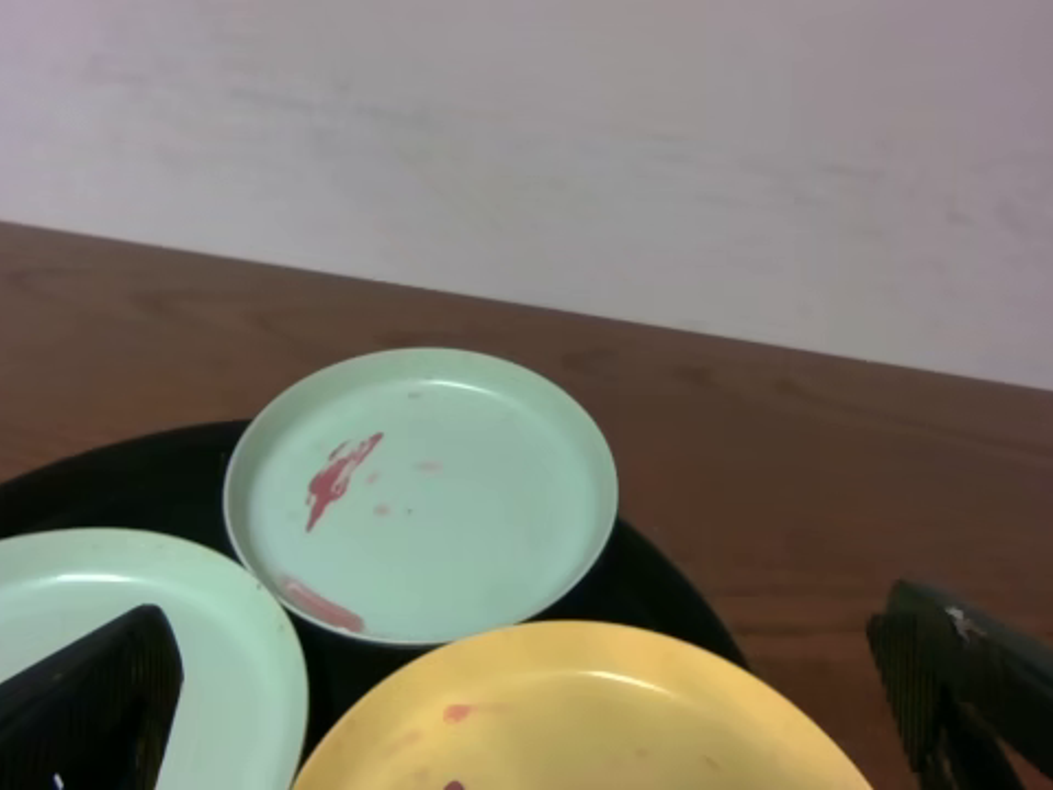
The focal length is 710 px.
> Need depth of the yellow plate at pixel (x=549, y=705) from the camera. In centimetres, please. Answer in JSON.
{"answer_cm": 26.4}
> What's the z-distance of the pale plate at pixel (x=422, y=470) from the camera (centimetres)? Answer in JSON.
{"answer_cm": 37.0}
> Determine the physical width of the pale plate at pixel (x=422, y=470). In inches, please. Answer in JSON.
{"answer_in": 7.1}
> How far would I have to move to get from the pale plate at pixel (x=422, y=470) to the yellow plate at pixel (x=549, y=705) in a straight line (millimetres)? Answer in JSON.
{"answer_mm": 143}
